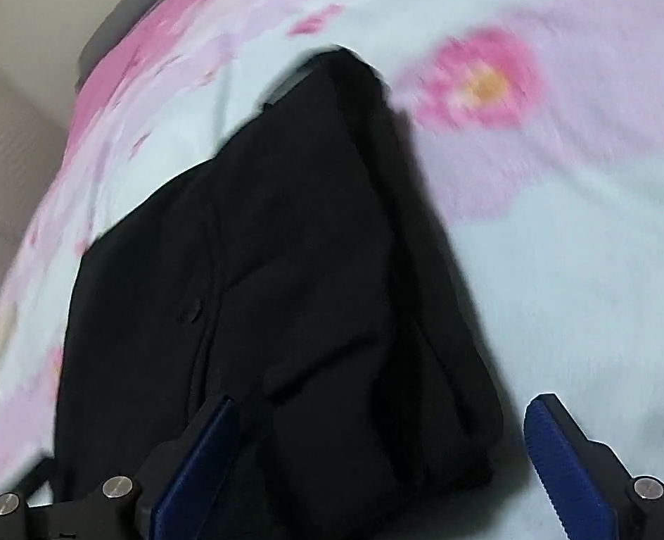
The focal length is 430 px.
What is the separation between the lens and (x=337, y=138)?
18.2cm

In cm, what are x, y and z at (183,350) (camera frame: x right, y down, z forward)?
(-7.2, 3.9, 20.1)

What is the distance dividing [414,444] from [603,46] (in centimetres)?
16.2

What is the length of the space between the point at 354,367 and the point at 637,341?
0.085 m

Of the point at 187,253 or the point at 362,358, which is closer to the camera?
the point at 362,358

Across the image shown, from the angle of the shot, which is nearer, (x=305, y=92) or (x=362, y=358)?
(x=362, y=358)

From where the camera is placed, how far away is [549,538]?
3.89 inches

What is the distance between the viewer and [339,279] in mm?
151

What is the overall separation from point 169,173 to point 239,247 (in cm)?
15.3

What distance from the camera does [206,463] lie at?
3.41 inches

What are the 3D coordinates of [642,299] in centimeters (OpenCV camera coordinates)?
(9.1, 0.9, 10.5)

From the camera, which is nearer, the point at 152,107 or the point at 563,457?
the point at 563,457

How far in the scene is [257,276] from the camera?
0.182m

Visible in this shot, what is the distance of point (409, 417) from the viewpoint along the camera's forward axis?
11.6 cm

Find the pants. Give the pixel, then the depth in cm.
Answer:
(290, 300), 16.3 cm

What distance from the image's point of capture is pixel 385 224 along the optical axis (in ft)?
0.494

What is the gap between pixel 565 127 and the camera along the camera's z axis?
13.8 cm

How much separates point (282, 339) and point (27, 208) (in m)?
2.309
